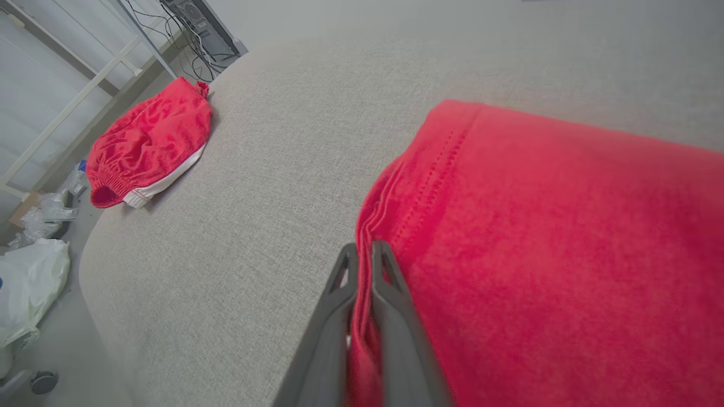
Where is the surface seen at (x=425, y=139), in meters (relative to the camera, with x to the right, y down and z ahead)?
(0.033, -0.045, 0.146)

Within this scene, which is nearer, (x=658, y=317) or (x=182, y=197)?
(x=658, y=317)

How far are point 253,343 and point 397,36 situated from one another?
0.304 meters

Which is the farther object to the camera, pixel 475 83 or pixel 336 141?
pixel 336 141

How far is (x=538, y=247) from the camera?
118 mm

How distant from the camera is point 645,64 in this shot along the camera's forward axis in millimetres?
150

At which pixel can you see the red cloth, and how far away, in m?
(537, 225), 0.120 m

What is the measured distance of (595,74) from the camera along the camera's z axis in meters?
0.159

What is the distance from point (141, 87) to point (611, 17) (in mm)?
2492

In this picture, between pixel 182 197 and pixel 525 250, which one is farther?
pixel 182 197

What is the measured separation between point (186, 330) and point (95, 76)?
2377mm

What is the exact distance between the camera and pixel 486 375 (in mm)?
110

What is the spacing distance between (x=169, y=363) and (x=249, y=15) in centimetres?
102.6

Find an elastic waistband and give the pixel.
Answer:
(113, 185)

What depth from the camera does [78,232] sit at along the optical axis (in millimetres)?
1264

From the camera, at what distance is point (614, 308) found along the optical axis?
0.335 feet

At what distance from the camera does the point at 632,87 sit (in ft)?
0.478

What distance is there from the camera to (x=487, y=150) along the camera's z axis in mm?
135

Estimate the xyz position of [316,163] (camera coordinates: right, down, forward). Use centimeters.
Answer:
(-3.6, -4.9, 21.9)
